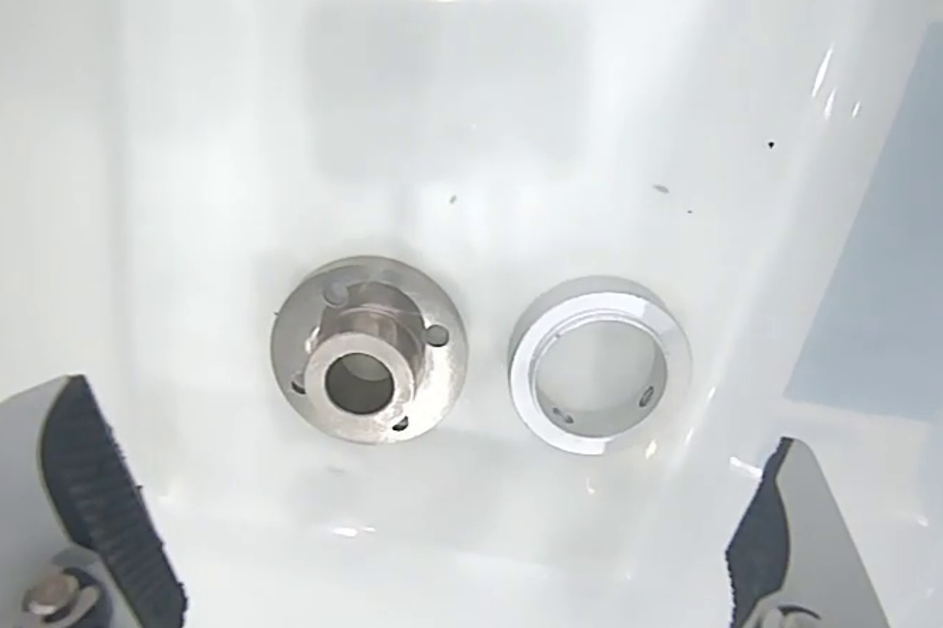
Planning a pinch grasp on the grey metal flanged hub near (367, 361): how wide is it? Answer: Looks like 5.5 centimetres.
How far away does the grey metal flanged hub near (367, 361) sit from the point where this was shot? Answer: Somewhere near 18.2 centimetres.
